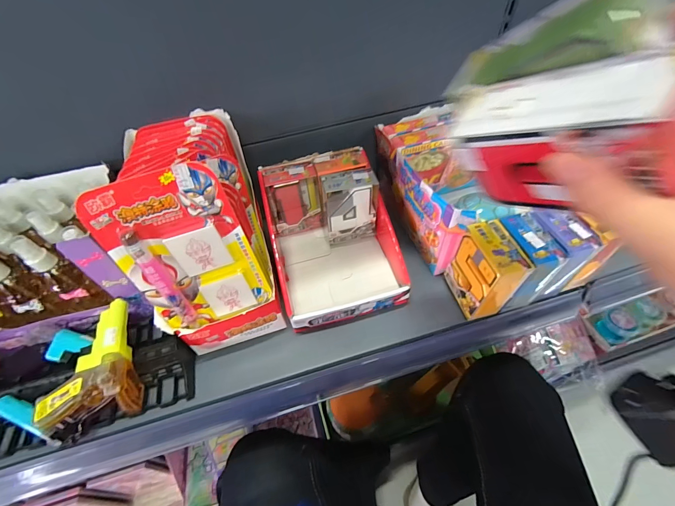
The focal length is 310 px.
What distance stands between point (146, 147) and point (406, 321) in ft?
1.374

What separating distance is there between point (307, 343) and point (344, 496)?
1.233ft

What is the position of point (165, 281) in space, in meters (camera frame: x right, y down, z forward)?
(-0.165, 0.028, 0.301)

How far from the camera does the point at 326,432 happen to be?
2.238ft

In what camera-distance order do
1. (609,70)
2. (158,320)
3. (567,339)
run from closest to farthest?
(609,70), (158,320), (567,339)

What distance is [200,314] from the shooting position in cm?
35.2

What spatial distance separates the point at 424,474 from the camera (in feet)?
2.250

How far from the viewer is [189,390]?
1.190ft

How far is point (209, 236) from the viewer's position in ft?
0.971

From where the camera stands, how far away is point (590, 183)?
14.8 centimetres

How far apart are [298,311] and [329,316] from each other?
0.172 feet

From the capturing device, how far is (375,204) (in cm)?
44.9

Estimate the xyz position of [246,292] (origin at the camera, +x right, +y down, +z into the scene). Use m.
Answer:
(-0.102, 0.044, 0.352)

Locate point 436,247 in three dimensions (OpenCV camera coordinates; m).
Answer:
(0.131, -0.007, 0.414)

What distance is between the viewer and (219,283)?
33.4 centimetres

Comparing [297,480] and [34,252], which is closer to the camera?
[34,252]

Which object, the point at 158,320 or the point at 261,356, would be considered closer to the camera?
the point at 158,320

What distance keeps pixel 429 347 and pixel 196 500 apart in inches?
22.89

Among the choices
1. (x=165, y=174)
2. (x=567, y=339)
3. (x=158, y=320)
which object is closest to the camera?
(x=165, y=174)

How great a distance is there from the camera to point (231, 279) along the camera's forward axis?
1.105 ft

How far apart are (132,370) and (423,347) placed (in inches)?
15.76

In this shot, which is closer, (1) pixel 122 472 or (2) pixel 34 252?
(2) pixel 34 252

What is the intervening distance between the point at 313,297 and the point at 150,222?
0.227 metres
